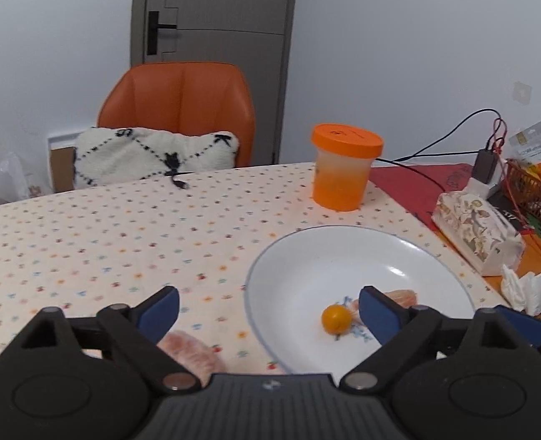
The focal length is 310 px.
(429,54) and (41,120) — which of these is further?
(41,120)

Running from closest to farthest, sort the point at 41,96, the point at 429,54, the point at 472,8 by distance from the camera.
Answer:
1. the point at 472,8
2. the point at 429,54
3. the point at 41,96

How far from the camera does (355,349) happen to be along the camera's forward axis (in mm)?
233

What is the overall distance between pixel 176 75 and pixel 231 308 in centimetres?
81.0

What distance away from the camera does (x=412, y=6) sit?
80.4 centimetres

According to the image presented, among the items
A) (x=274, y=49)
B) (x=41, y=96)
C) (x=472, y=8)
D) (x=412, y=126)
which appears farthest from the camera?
(x=274, y=49)

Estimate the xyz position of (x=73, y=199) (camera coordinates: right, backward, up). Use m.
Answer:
(-0.301, -0.405, 0.030)

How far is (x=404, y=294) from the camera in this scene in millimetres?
264

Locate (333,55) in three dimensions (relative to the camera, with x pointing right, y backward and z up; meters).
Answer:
(0.288, -1.270, 0.757)

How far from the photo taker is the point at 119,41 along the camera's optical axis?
1.23m

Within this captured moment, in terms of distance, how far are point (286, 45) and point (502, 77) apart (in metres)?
1.28

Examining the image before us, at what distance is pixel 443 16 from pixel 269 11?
3.417 feet

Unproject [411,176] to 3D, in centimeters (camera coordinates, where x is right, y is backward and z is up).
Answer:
(29.0, -58.7, 8.8)

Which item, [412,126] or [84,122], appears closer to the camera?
[412,126]

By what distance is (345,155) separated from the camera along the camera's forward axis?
1.263 ft

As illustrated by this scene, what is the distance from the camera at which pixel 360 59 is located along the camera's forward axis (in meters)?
1.12

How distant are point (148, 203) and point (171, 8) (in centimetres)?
136.3

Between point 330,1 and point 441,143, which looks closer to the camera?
point 441,143

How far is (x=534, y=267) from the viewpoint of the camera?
1.127 feet

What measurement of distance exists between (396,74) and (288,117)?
2.822 ft

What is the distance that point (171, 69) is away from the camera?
2.767ft

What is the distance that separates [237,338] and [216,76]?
794mm

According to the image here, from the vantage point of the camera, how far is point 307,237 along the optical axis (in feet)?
1.03
